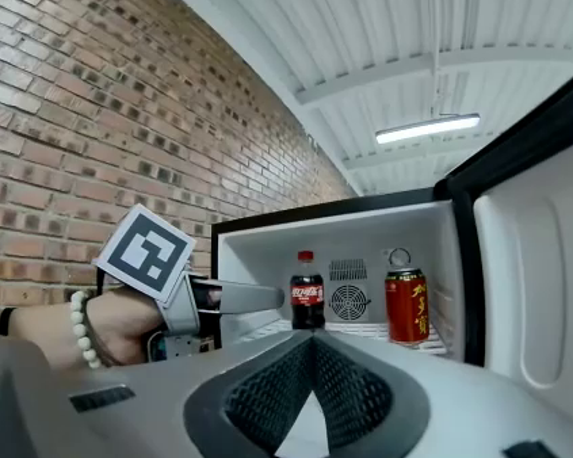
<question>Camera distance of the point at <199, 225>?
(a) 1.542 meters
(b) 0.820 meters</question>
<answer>b</answer>
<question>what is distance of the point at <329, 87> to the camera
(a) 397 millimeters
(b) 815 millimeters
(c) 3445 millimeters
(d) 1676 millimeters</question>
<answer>d</answer>
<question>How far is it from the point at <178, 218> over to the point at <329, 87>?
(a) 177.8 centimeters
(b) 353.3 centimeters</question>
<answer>a</answer>
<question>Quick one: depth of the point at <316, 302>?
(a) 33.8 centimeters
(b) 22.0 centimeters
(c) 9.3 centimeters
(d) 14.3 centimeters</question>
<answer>a</answer>
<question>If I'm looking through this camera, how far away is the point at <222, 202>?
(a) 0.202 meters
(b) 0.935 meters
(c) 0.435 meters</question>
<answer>b</answer>
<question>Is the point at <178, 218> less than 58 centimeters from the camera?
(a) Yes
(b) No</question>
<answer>b</answer>
